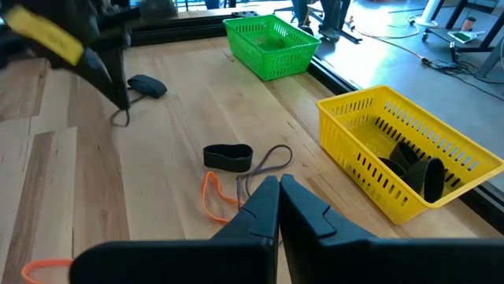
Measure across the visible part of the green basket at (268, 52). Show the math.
True span: about 16.7 cm
Edges: (223, 22), (305, 68)
Apparent span = sqrt((305 - 223)^2 + (68 - 22)^2) = 94 px
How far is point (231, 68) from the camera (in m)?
0.450
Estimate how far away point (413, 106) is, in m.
0.294
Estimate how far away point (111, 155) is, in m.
0.284
